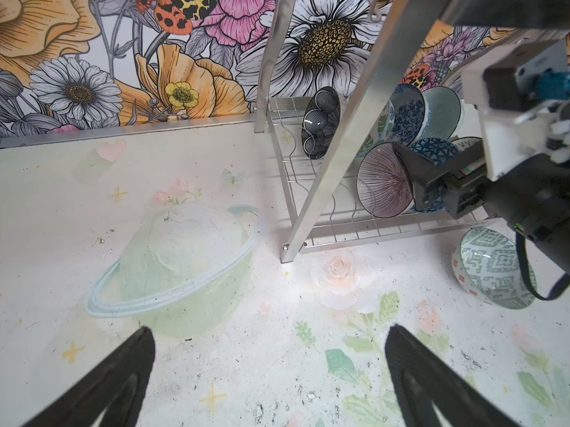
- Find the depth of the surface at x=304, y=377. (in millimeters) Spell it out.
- three hundred thirty millimetres
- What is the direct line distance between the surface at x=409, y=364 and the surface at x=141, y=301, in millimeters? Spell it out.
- three hundred fifty-four millimetres
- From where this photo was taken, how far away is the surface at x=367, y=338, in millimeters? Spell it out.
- three hundred sixty-five millimetres
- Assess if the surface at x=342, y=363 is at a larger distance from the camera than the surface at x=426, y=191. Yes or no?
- yes
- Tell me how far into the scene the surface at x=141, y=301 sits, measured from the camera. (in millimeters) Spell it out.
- three hundred thirty-two millimetres
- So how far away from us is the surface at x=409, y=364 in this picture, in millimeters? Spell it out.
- eighty-eight millimetres
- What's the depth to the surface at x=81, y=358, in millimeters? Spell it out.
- two hundred ninety-four millimetres
